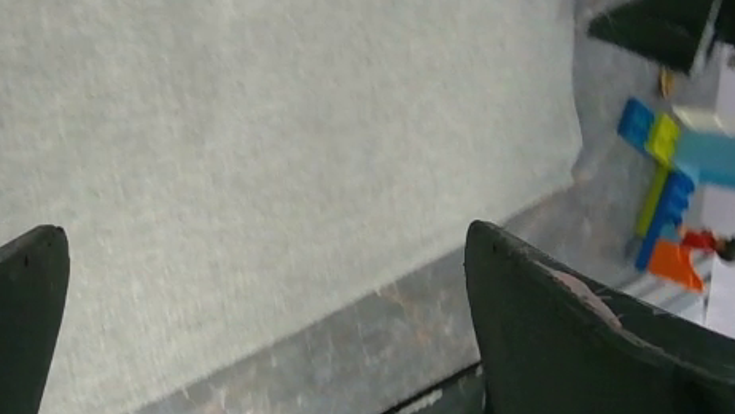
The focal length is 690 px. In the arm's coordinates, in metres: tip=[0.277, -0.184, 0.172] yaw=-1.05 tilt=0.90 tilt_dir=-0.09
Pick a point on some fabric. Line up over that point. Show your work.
Fabric: at (212, 62)
Going straight down, the gripper lands at: (29, 136)
Gap right in the picture ≈ 0.087 m
Gap up in the picture ≈ 0.026 m
Picture right, in the arm's axes = (cos(yaw), sin(yaw)) = (cos(-1.05), sin(-1.05)) = (0.498, -0.867)
Picture up, in the arm's axes = (-sin(yaw), cos(yaw)) = (0.867, 0.498)
Move = gap right * picture right + gap up * picture up = 0.087 * (0.498, -0.867) + 0.026 * (0.867, 0.498) = (0.066, -0.062) m
Goal = tip + move = (0.277, -0.184) + (0.066, -0.062) = (0.343, -0.246) m
Length of the move = sqrt(0.066^2 + (-0.062)^2) = 0.091 m
Already lined up (within 0.02 m)? 0.091 >= 0.02, so no
